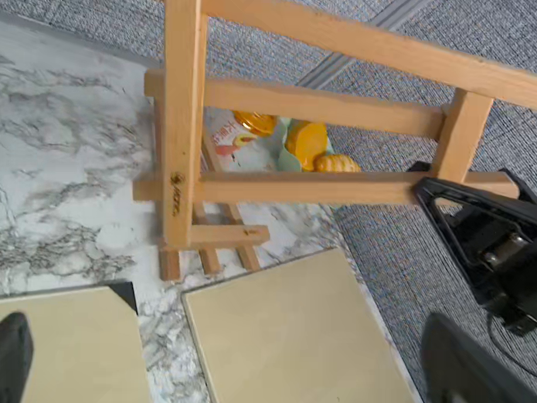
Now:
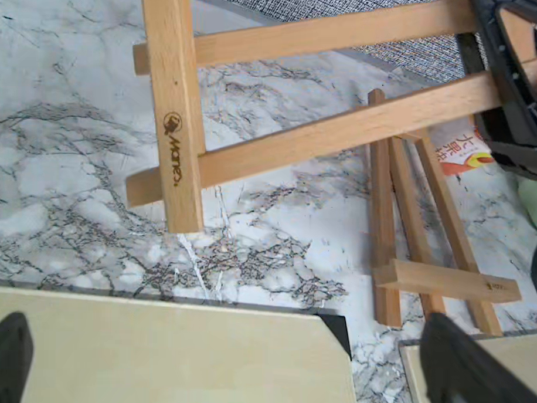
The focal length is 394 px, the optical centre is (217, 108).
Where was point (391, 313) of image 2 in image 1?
[172, 270]
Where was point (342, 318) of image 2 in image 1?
[130, 284]
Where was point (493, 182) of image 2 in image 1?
[260, 157]
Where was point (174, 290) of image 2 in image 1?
out of view
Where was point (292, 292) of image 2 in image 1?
[83, 272]
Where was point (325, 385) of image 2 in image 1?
[114, 341]
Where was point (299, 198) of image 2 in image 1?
[89, 191]
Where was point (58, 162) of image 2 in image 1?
out of view
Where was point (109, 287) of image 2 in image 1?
out of view
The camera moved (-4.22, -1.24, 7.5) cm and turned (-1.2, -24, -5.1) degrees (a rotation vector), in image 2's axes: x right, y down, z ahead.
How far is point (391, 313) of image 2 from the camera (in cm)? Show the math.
Match in image 1: (172, 270)
Lens distortion: small, but non-square pixels can throw off triangulation
Depth: about 38.0 cm
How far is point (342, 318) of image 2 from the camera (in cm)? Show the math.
Match in image 1: (130, 284)
Lens distortion: small, but non-square pixels can throw off triangulation
Depth: about 36.3 cm
